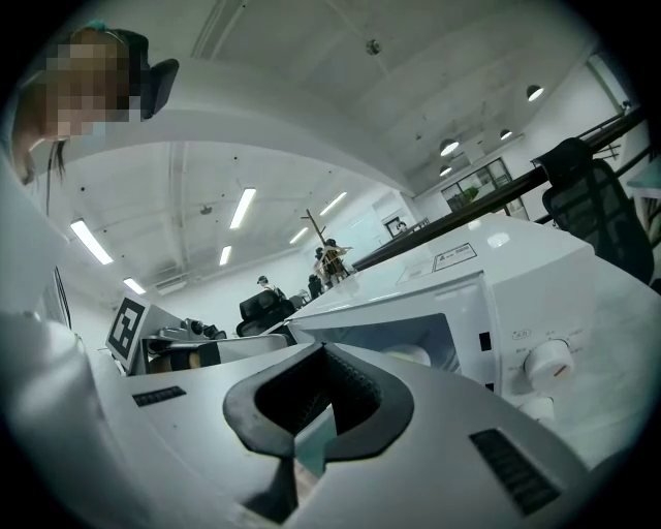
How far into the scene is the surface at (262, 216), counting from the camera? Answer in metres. 3.864
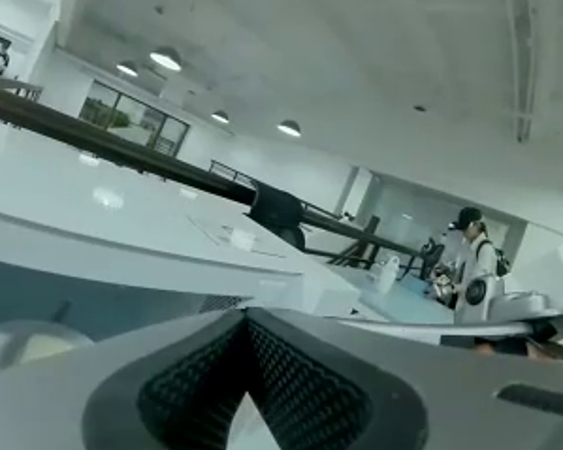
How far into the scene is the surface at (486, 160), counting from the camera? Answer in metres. 3.894
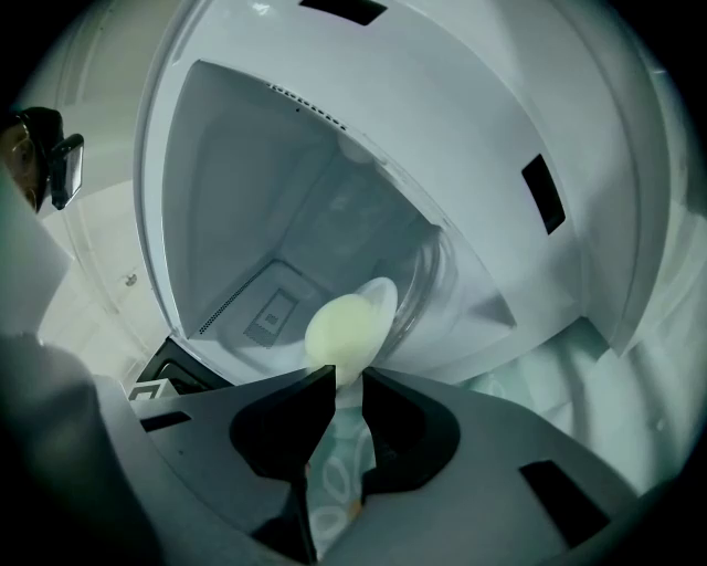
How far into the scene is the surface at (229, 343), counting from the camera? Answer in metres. 0.222
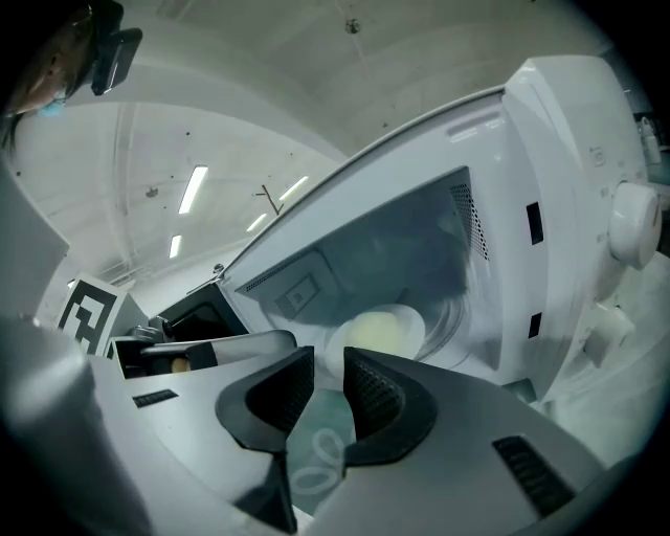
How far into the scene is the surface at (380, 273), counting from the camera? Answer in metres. 0.390
